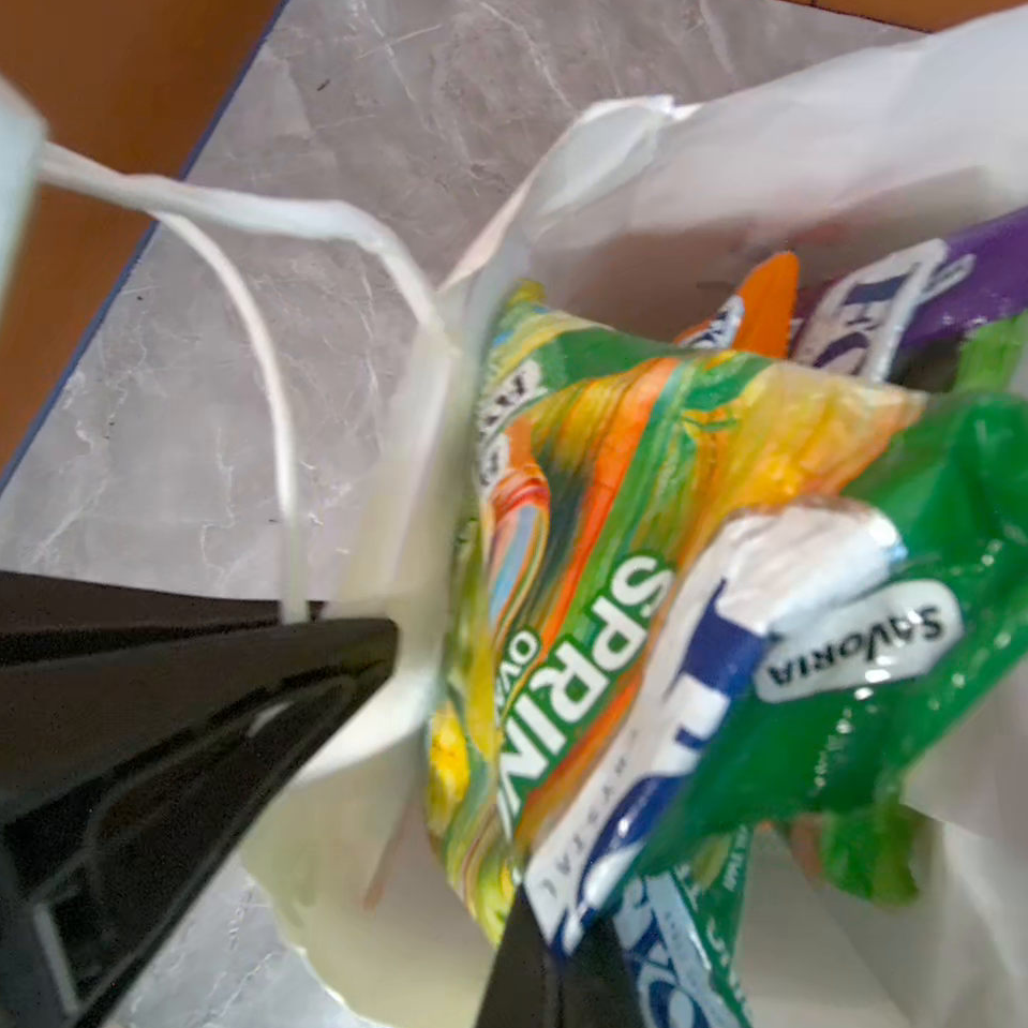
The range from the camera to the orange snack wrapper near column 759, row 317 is 17 cm.
